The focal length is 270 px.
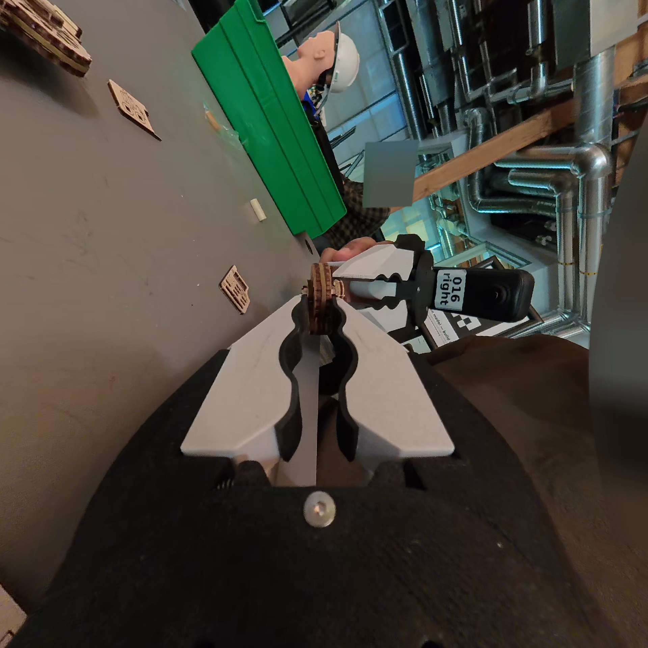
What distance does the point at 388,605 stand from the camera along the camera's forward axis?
0.04m

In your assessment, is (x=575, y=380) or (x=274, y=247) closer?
(x=575, y=380)

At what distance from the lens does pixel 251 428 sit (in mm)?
69

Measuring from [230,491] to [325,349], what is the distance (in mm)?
567

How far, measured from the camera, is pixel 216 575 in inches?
1.67

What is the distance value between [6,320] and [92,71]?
0.17 m

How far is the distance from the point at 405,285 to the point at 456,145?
167.80 inches

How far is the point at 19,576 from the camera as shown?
0.211 feet

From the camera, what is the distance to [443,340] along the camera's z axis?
0.84 meters

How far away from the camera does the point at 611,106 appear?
1918 mm

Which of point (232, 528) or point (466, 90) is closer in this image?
point (232, 528)

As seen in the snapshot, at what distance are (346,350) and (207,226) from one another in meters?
0.17

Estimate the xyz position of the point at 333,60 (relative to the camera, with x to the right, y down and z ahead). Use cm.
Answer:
(4.8, -128.1, 132.4)

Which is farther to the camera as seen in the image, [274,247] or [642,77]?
[642,77]

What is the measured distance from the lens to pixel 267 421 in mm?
70

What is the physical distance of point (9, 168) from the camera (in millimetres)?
98

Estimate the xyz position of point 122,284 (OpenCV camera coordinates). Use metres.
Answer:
(-0.091, -0.018, 0.122)

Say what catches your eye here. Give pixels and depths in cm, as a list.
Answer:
- grey table (87,280): 10.8 cm
- layered wooden wheel (319,308): 14.4 cm
- green bin (266,115): 38.2 cm
